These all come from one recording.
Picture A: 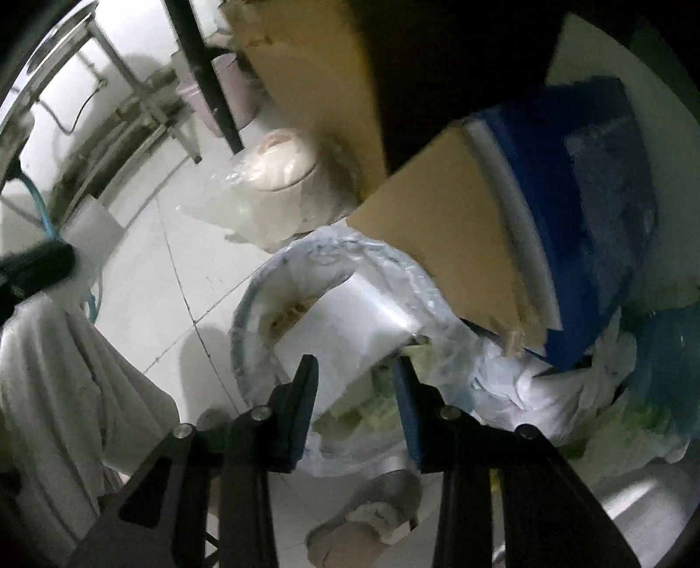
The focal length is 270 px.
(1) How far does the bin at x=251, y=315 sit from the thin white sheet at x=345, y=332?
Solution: approximately 10.8 centimetres
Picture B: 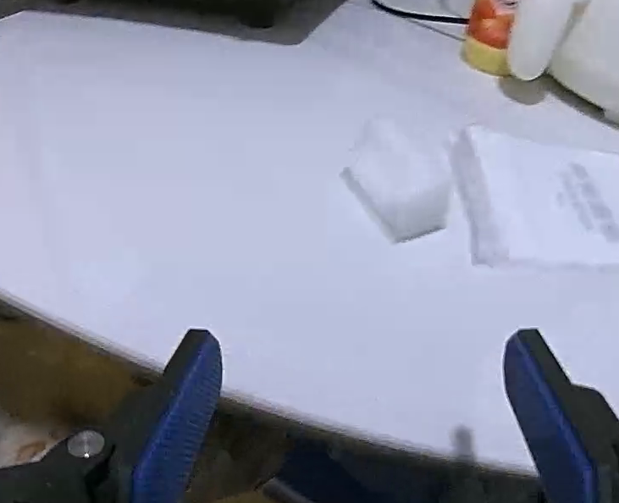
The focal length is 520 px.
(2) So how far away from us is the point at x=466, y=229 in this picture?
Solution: approximately 24.3 centimetres
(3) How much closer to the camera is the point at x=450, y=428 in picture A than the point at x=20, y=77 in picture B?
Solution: 26.4 centimetres
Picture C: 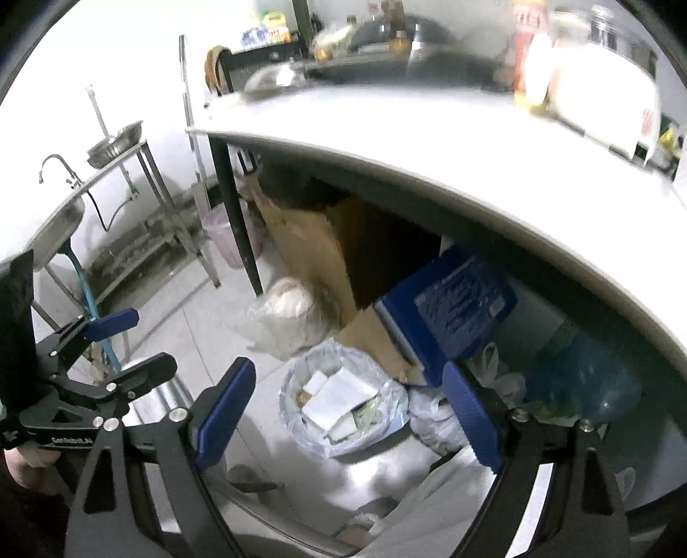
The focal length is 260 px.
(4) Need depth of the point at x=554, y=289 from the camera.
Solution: approximately 9.6 centimetres
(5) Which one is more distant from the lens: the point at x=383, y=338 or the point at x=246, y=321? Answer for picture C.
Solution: the point at x=246, y=321
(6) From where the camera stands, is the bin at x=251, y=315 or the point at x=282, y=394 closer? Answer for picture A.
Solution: the point at x=282, y=394
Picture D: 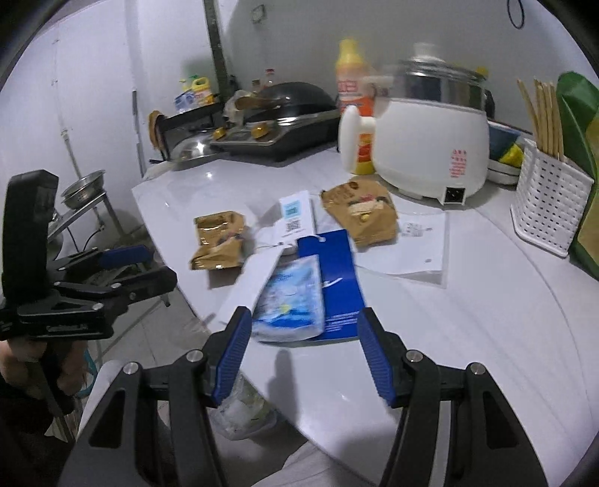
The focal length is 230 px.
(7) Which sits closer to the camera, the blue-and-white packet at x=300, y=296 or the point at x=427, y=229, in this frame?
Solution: the blue-and-white packet at x=300, y=296
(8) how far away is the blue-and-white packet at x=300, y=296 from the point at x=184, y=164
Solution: approximately 71.9 centimetres
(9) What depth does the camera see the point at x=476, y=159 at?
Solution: approximately 20.6 centimetres
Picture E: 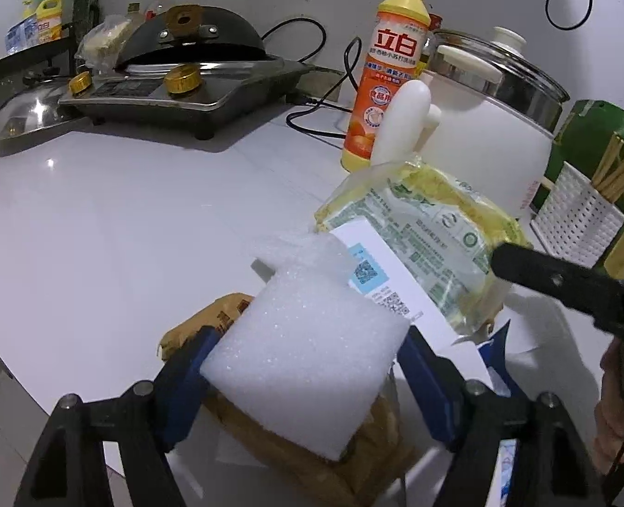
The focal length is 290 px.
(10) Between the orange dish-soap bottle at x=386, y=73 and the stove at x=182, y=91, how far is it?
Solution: approximately 20.6 centimetres
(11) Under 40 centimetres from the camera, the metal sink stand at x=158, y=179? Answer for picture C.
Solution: no
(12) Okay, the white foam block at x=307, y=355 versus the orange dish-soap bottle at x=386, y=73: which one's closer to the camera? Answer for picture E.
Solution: the white foam block
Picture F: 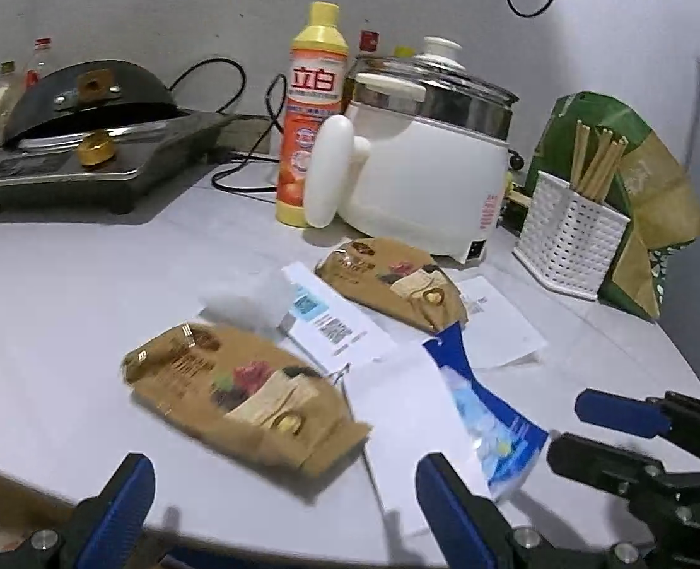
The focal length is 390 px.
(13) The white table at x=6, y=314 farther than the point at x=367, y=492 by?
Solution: approximately 4.5 centimetres
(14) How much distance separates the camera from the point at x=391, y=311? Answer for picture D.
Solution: approximately 16.3 centimetres
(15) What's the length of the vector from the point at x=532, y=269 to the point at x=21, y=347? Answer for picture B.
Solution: approximately 58.9 centimetres
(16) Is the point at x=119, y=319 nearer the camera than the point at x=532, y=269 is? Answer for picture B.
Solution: yes
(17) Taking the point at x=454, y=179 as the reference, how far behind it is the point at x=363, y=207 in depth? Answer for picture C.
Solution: approximately 43.2 centimetres
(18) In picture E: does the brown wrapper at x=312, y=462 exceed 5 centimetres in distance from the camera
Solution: yes
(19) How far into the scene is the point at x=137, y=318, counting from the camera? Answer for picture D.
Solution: approximately 109.8 centimetres
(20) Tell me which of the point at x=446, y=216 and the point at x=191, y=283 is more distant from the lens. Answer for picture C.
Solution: the point at x=191, y=283
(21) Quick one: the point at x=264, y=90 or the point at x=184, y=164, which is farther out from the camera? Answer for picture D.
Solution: the point at x=184, y=164
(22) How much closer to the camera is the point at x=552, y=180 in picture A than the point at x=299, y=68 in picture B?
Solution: 25.1 centimetres
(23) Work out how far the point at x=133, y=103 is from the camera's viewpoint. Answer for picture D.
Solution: approximately 97.7 centimetres
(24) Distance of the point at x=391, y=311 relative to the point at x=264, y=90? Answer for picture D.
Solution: approximately 69.0 centimetres
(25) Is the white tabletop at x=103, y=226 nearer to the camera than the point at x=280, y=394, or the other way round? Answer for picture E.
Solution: the point at x=280, y=394
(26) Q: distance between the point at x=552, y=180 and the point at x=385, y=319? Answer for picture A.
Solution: approximately 23.8 centimetres
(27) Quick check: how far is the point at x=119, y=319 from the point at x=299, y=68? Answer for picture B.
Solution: approximately 23.8 centimetres
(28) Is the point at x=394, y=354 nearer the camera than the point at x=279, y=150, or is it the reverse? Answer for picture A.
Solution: the point at x=394, y=354
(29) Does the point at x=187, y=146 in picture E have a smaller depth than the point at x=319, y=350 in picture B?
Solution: no
